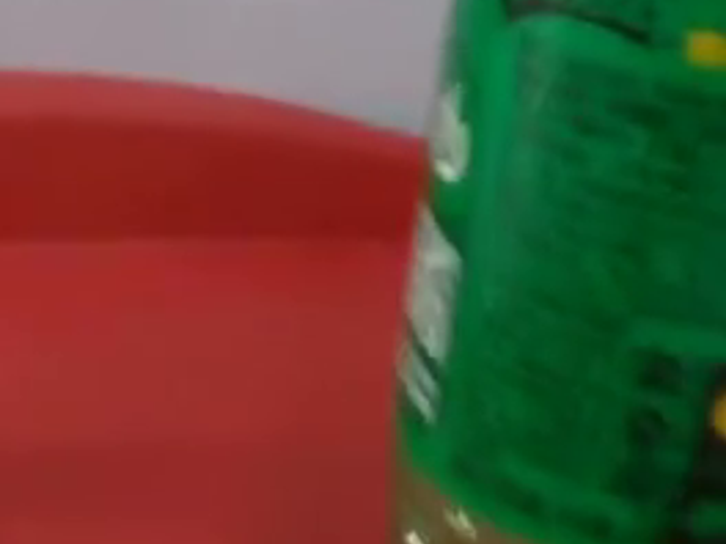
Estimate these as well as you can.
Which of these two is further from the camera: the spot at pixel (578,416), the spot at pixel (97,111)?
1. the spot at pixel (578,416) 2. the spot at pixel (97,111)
2
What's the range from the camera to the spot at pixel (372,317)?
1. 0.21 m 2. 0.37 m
2
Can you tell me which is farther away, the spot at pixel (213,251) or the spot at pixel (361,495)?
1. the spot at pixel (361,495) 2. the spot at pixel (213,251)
2
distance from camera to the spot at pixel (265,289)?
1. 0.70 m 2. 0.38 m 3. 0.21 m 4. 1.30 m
2
